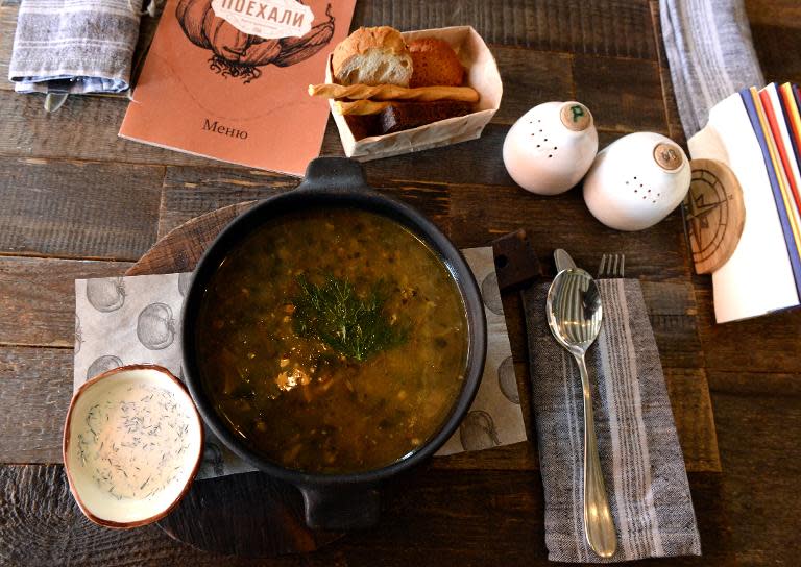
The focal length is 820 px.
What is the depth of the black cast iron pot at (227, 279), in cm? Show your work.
Opposite edges: (219, 233), (442, 444)
Actual size ≈ 19.2 cm
Apparent size = sqrt((442 - 219)^2 + (444 - 233)^2) = 307 px
Distance from the camera = focal length * actual size / apparent size = 820 * 19.2 / 307 = 51.3 cm
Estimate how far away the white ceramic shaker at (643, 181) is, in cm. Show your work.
Opposite edges: (583, 181), (690, 181)
Actual size ≈ 7.8 cm
Apparent size = 690 - 583 = 107 px
Distance from the camera = focal length * actual size / apparent size = 820 * 7.8 / 107 = 59.8 cm
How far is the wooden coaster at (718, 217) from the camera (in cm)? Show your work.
Opposite edges: (710, 158), (710, 274)
Actual size ≈ 9.0 cm
Apparent size = 274 - 158 = 116 px
Distance from the camera = focal length * actual size / apparent size = 820 * 9.0 / 116 = 63.6 cm
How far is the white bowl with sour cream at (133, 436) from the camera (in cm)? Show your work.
Opposite edges: (133, 364), (133, 528)
Actual size ≈ 10.3 cm
Apparent size = 528 - 364 = 164 px
Distance from the camera = focal length * actual size / apparent size = 820 * 10.3 / 164 = 51.5 cm
